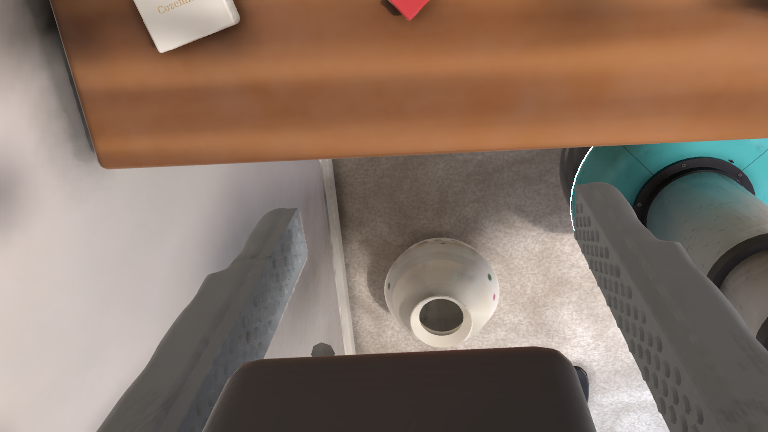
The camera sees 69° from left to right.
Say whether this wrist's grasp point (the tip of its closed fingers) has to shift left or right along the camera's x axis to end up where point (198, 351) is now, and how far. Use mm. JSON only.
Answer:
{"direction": "left", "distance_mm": 51}

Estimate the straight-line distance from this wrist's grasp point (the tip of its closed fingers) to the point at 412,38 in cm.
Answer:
24.6

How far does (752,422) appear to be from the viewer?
3.01 inches

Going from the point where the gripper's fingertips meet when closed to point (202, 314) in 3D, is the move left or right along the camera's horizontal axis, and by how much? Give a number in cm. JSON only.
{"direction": "left", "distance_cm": 5.4}

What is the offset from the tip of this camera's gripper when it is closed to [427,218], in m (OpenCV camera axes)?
(0.095, 0.005, 1.252)

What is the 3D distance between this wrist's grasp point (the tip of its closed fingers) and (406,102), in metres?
0.246

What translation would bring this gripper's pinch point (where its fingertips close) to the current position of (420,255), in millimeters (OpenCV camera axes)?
(70, 90, 1129)

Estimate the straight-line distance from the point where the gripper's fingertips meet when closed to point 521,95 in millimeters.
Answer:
251

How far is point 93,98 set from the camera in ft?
1.380

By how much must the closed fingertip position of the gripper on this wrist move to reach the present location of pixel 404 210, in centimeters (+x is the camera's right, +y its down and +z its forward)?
(3.7, -1.6, 124.9)

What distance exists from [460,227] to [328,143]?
1.035 m

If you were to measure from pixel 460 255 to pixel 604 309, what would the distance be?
0.477m

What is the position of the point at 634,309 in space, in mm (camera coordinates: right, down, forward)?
(50, 19, 111)

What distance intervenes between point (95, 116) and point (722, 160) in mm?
890

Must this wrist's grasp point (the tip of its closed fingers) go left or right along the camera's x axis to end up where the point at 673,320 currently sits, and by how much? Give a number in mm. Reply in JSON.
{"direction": "right", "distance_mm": 36}

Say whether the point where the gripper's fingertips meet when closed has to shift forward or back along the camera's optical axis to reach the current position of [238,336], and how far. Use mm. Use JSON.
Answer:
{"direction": "back", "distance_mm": 50}

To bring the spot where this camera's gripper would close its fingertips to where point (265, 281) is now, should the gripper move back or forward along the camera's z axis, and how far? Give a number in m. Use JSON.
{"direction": "back", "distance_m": 0.033}

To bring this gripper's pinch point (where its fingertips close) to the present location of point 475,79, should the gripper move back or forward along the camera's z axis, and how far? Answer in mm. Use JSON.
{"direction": "forward", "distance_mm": 220}

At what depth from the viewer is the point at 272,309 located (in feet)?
0.454

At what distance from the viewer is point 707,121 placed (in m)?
0.385
